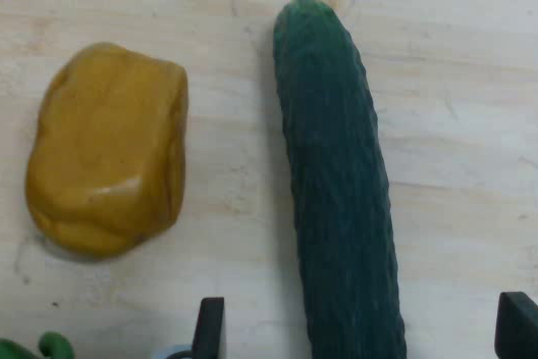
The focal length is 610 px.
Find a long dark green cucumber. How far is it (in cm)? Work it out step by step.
Pixel: (339, 178)
Opposite edges: (295, 210), (388, 199)
Size in the image = √((388 − 295)² + (210 − 199)²) = 94 px
Real size ≈ 3.7 cm
Depth = focal length × real size / size in the image = 610 × 3.7 / 94 = 24.0 cm
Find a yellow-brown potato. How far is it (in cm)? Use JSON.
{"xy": [106, 175], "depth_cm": 22.3}
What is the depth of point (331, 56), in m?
0.262
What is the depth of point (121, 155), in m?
0.226
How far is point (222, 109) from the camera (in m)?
0.296
